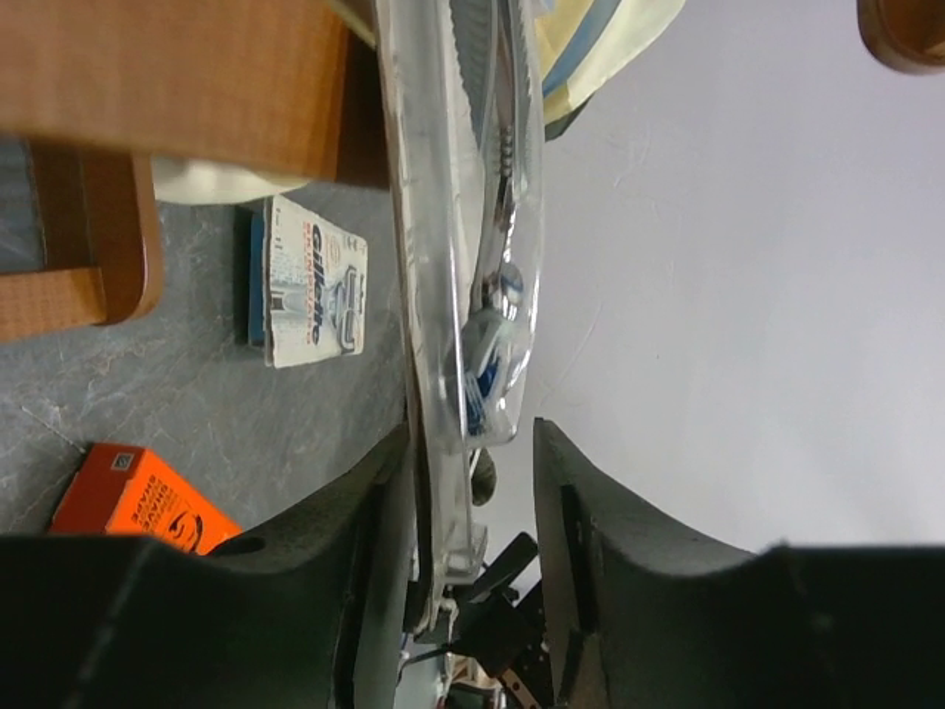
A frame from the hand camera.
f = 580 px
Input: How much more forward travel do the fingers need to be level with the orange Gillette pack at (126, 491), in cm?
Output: 2.0 centimeters
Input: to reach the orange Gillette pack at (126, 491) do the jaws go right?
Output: no
